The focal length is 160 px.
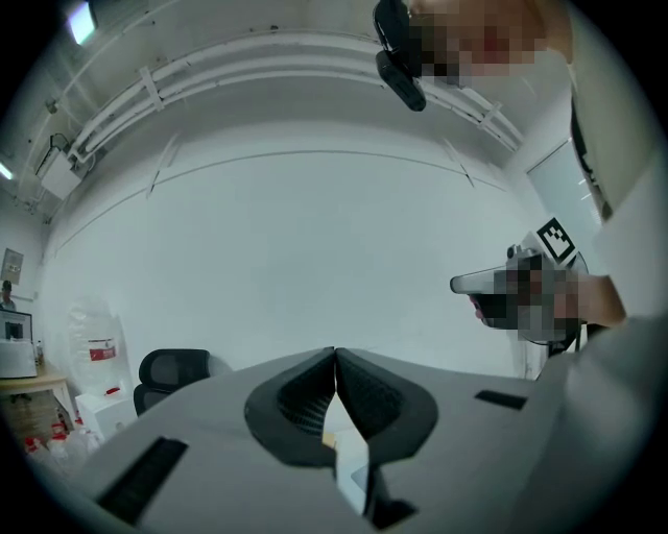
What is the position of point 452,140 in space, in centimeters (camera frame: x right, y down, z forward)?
(126.4, -136.4, 116.7)

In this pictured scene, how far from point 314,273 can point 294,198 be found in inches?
15.18

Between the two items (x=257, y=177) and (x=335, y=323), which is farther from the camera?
(x=257, y=177)

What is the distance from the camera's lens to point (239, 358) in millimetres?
521

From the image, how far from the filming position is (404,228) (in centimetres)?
75.3

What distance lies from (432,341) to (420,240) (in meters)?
0.502

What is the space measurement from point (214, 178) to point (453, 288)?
3.672 feet

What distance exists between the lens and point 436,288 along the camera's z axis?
27.49 inches

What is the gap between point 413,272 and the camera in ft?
2.300

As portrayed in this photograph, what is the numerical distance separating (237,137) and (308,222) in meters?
0.901

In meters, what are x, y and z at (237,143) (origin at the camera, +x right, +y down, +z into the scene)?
(-0.636, -0.825, 0.785)

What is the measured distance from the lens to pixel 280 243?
65.7 cm

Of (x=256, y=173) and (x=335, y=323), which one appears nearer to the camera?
(x=335, y=323)

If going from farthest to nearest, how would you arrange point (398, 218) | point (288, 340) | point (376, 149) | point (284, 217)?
point (376, 149) → point (398, 218) → point (284, 217) → point (288, 340)

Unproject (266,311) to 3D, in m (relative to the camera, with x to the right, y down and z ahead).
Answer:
(-0.265, 0.172, 0.583)

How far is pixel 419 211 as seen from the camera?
0.799 metres

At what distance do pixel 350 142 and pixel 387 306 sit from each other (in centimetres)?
103.2

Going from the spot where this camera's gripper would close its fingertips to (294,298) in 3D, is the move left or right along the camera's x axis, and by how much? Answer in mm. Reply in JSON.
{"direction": "left", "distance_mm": 163}

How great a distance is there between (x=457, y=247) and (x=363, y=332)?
729mm

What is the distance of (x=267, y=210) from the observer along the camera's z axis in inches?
27.09

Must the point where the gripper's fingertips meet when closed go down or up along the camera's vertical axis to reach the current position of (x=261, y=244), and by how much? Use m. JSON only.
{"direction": "up", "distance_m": 0.154}

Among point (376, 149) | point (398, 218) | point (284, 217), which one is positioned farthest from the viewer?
point (376, 149)

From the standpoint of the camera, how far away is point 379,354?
0.589 m

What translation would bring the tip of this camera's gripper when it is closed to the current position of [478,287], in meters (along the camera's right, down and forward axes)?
(0.176, -0.028, 0.049)

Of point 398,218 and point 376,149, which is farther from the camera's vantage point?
point 376,149

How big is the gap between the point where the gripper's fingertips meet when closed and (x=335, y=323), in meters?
0.523

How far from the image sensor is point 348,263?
0.672 meters
